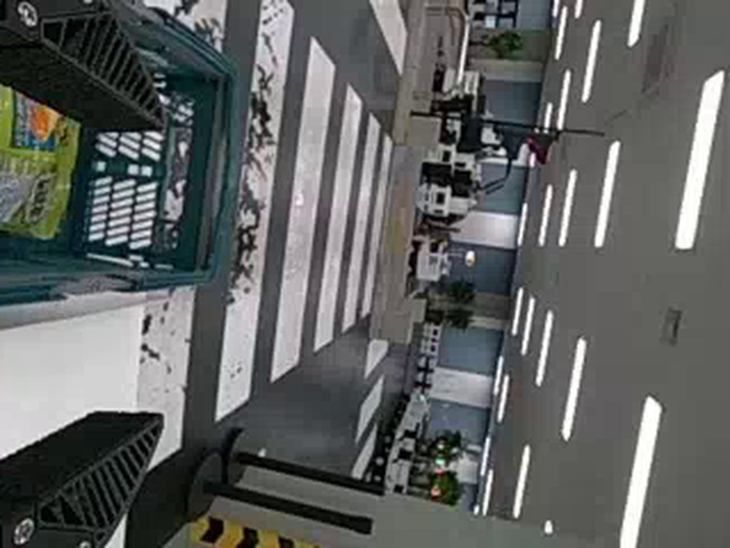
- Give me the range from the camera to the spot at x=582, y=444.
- 5451 millimeters.
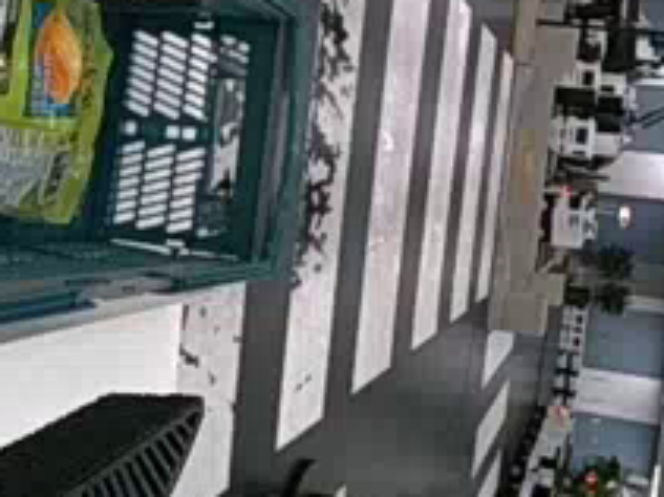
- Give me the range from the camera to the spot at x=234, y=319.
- 2282 millimeters.
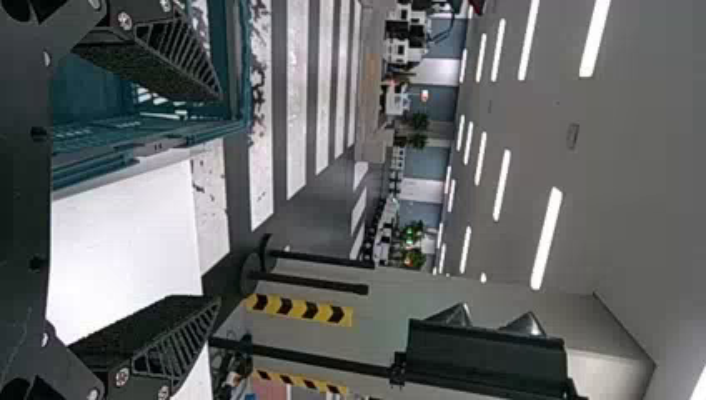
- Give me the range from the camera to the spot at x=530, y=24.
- 5509 millimeters.
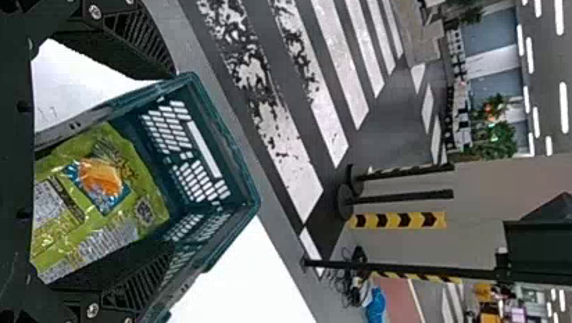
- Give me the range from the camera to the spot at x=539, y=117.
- 9288 millimeters.
